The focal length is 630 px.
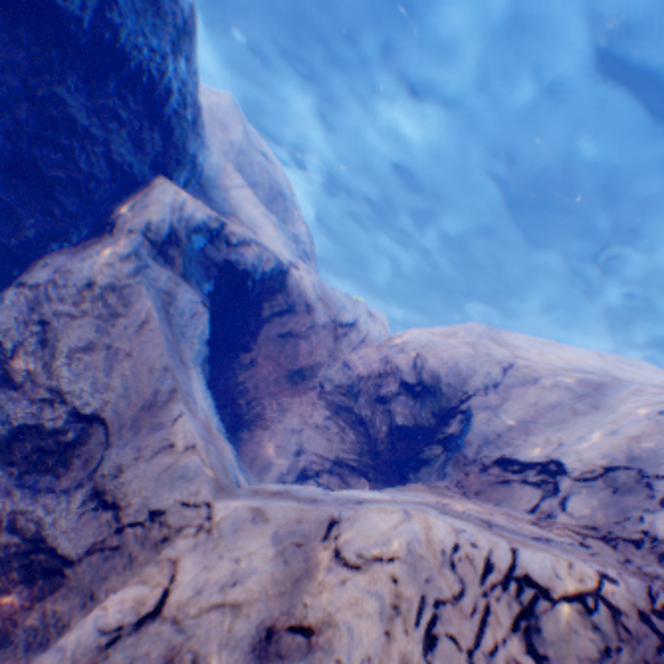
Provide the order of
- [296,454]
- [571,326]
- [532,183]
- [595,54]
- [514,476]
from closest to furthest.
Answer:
1. [514,476]
2. [296,454]
3. [595,54]
4. [532,183]
5. [571,326]

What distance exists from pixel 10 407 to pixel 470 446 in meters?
3.13

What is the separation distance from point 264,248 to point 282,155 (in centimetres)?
1339

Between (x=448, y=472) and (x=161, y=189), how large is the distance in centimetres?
289

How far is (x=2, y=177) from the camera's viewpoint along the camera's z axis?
4.54 meters

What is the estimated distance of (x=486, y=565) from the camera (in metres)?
2.65

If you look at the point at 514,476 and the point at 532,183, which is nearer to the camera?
the point at 514,476

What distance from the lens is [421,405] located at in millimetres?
5439

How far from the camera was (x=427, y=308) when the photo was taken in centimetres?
2257

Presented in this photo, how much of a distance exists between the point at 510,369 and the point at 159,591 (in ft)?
11.4

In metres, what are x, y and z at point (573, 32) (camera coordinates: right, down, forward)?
(3.92, -4.67, 10.79)

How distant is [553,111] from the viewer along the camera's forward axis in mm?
12342

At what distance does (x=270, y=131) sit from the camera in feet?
57.6

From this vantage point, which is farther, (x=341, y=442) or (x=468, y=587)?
(x=341, y=442)

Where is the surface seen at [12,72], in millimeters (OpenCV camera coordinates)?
(-1936, -1535, 4323)

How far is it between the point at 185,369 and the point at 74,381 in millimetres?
673

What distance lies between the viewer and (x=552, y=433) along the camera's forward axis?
14.8ft

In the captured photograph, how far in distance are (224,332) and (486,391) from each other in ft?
7.44

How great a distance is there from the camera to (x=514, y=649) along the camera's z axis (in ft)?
8.13

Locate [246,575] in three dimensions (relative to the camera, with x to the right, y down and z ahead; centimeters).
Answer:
(-37, 108, 266)

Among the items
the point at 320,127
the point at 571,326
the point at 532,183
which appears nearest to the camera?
the point at 532,183

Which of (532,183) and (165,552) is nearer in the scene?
(165,552)

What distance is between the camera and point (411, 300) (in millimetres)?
22606
